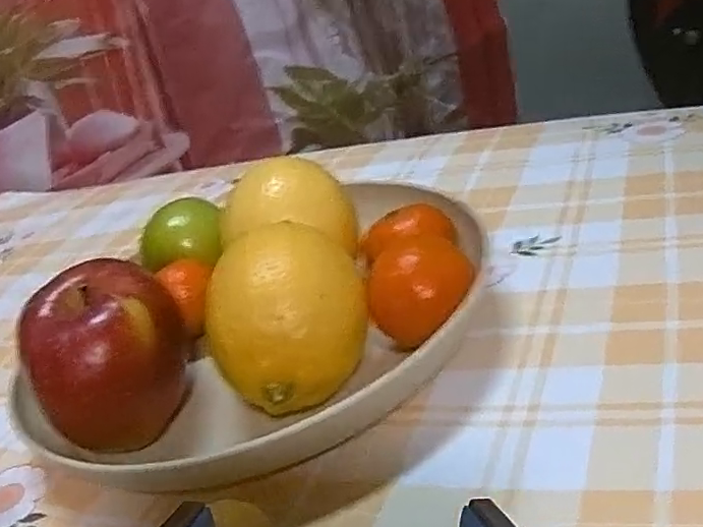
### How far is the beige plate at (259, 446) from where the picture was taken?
approx. 20.5 centimeters

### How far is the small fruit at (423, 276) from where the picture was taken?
approx. 24.5 centimeters

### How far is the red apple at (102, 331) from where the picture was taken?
approx. 23.4 centimeters

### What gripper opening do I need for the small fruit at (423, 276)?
approx. 3.8 centimeters

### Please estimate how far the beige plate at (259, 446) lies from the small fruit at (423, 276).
approx. 8.0 centimeters

